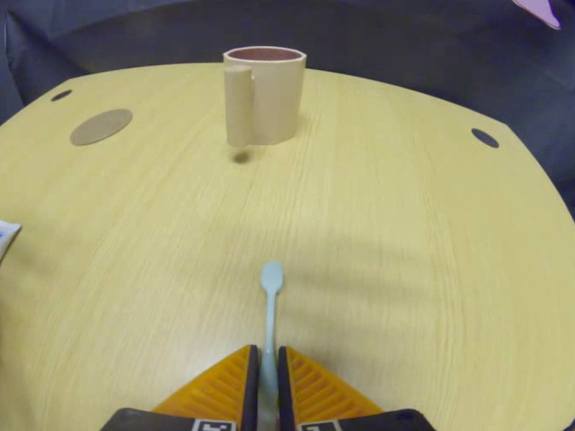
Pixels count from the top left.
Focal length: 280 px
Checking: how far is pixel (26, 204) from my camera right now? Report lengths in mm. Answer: Looks like 224 mm.
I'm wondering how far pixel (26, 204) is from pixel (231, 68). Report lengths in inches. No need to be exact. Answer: Around 11 in.
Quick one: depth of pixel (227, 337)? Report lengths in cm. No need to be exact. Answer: Depth: 16 cm.
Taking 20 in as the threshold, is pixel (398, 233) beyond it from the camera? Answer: No
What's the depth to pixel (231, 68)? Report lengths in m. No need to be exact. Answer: 0.22 m, roughly.
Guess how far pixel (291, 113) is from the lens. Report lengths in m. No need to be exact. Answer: Maybe 0.29 m.
